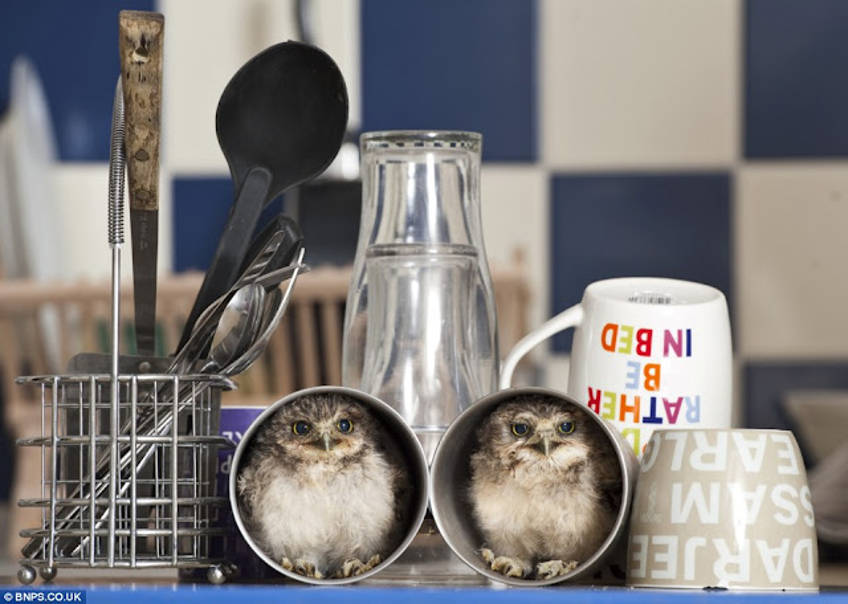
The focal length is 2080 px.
### Determine the physical width of the white mug seen at (647, 354). Roughly is fine. Write numbers in words.
eight centimetres

### Does the black plastic spoon measure less than 3 centimetres from side to side?
no

### Give me a length estimate for the metal whisk. Roughly is fine. Write numbers in words.
twenty-three centimetres

